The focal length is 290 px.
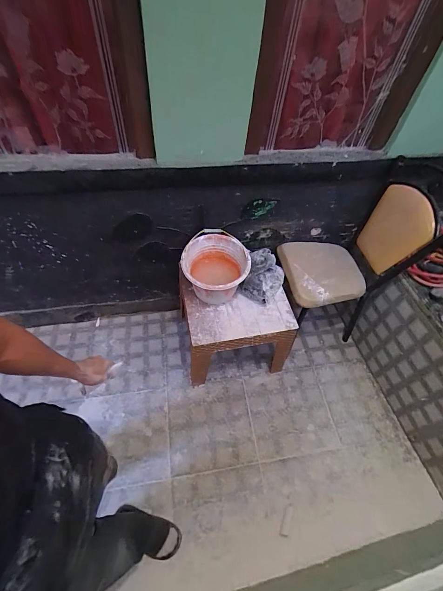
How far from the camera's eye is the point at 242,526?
1147 millimetres

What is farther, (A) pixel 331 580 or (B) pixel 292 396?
(B) pixel 292 396

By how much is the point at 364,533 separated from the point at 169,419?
908 millimetres

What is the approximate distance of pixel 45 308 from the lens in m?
1.422

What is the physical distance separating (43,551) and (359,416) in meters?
1.369

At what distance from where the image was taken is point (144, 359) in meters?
1.514

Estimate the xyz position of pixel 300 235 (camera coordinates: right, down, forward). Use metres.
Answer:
(0.376, -0.283, 1.368)

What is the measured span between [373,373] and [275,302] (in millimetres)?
728

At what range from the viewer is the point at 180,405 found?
139.3 cm

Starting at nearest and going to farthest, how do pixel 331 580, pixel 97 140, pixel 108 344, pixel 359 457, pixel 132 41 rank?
pixel 132 41 < pixel 97 140 < pixel 331 580 < pixel 359 457 < pixel 108 344

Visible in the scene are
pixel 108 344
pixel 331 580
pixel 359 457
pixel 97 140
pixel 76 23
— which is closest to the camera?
pixel 76 23

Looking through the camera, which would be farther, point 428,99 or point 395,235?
point 395,235

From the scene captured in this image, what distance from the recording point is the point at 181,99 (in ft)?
2.781

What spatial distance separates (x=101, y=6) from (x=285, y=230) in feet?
3.131

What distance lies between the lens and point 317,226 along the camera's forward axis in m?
1.340

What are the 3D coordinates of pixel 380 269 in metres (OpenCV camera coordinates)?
(0.644, -0.107, 1.170)

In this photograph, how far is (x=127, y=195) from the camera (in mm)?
991

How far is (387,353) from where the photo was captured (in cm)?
139.1

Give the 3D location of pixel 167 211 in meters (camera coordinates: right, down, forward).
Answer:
(-0.207, -0.318, 1.100)

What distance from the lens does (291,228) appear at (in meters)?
1.322

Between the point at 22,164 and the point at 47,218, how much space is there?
20.2 centimetres

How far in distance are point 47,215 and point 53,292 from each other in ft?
1.496
